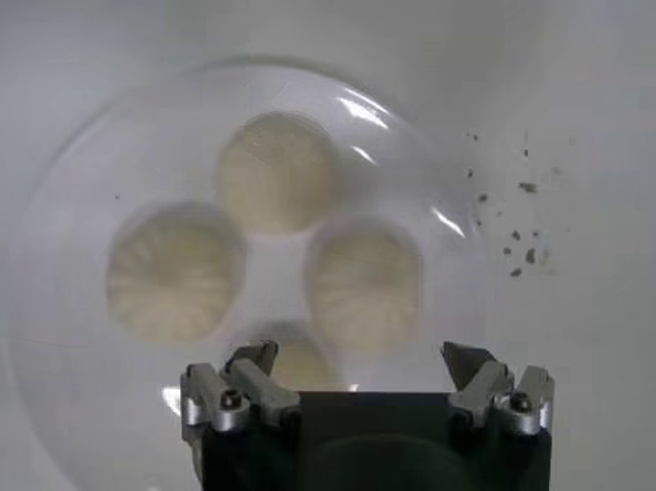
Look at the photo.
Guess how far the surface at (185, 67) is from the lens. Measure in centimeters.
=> 31.9 cm
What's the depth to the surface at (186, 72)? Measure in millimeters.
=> 318 mm
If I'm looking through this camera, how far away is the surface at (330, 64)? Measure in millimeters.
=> 333 mm
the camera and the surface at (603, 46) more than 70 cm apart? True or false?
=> false
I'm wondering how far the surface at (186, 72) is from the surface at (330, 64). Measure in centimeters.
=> 10.5 cm
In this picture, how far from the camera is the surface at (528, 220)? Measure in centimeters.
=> 34.0 cm
